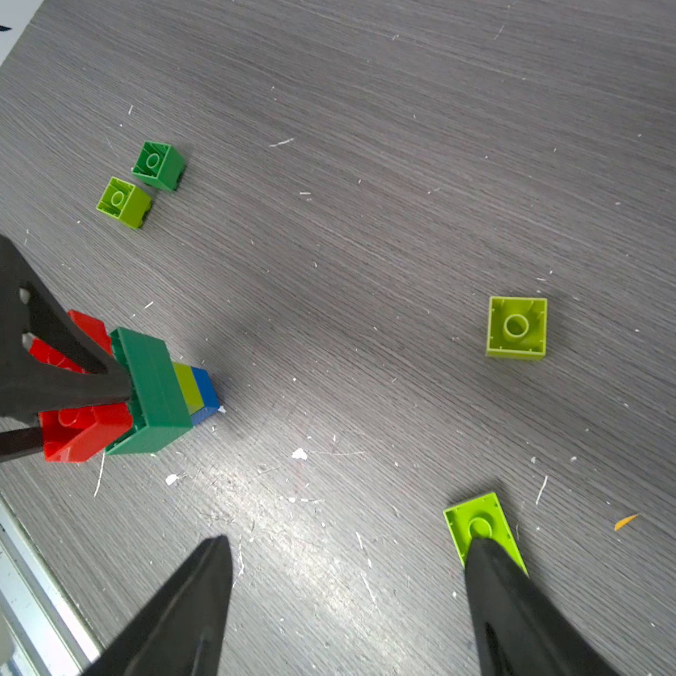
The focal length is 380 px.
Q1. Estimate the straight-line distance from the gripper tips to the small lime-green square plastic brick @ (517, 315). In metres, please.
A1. 0.174

